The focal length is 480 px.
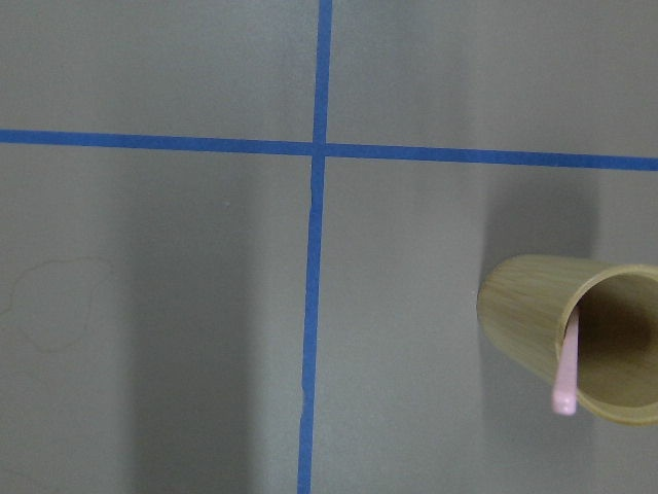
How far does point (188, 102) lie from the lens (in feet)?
1.160

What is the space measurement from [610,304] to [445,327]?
11.0 centimetres

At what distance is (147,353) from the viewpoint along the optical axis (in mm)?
357

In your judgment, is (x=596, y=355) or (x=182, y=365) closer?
(x=596, y=355)

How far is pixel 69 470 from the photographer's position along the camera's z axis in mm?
357

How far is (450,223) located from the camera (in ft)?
1.178

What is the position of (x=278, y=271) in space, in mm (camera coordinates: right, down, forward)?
(-39, 19, 358)

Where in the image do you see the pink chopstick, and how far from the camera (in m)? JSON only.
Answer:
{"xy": [565, 360], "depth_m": 0.199}

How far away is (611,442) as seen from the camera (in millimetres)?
364

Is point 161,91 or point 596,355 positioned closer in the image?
point 596,355

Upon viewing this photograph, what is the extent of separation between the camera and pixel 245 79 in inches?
13.94

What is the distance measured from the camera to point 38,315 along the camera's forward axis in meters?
0.355

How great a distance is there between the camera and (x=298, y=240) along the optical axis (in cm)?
35.7

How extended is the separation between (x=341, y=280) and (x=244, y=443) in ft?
0.470

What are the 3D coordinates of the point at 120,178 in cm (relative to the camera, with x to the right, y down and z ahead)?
(-15.6, -5.0, 35.4)

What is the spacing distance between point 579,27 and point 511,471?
342 millimetres

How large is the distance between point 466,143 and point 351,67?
104mm

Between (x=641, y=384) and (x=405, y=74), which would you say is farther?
(x=405, y=74)
